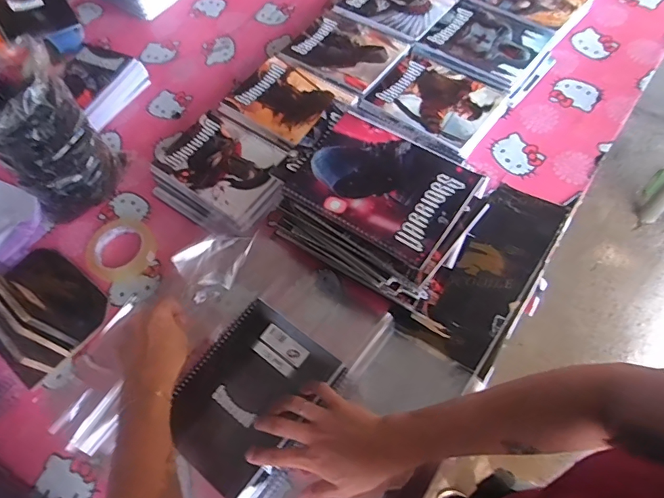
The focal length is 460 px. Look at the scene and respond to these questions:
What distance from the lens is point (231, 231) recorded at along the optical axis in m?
0.734

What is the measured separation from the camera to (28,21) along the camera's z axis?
971 millimetres

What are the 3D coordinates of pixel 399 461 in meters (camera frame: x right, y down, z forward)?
(0.069, 0.219, 0.469)

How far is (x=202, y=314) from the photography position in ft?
2.403

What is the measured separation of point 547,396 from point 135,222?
0.664m

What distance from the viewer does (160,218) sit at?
77.9 centimetres

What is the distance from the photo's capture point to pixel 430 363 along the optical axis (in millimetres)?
624

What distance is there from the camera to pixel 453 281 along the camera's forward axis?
681mm

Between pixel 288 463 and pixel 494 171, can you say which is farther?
pixel 494 171

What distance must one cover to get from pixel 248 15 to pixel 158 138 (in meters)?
0.393

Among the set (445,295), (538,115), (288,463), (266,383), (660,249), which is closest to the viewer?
(288,463)

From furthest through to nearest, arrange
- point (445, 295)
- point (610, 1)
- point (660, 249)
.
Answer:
point (660, 249) > point (610, 1) > point (445, 295)

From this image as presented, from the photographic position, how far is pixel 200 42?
1.014 m

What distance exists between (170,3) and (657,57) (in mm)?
1050

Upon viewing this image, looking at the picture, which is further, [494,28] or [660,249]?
[660,249]

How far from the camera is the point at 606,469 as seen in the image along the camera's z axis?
1.001 feet

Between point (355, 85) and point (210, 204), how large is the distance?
13.53 inches

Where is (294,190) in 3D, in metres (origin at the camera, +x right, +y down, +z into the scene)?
(-0.046, -0.072, 0.564)

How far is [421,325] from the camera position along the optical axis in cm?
65.5

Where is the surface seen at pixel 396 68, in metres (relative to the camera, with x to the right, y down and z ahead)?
(0.118, -0.333, 0.840)

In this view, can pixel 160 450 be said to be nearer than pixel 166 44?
Yes

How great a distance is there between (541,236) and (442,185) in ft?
0.840

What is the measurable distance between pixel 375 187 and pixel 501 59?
0.471 m
